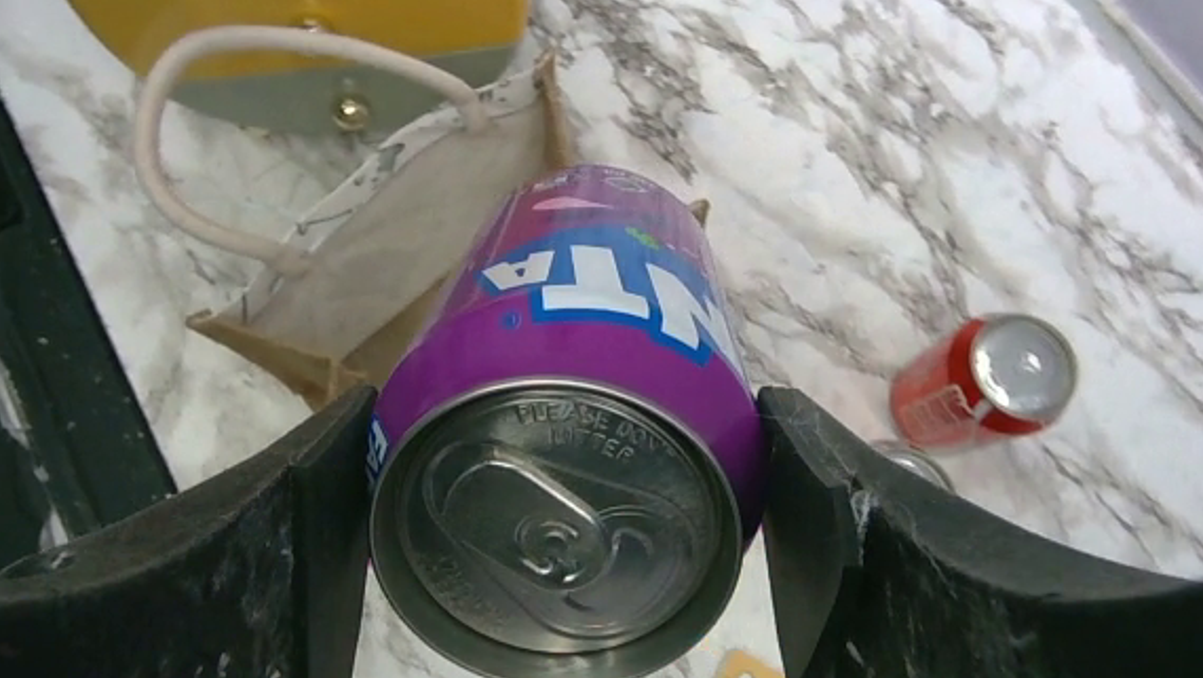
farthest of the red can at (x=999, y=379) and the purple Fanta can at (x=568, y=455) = The red can.
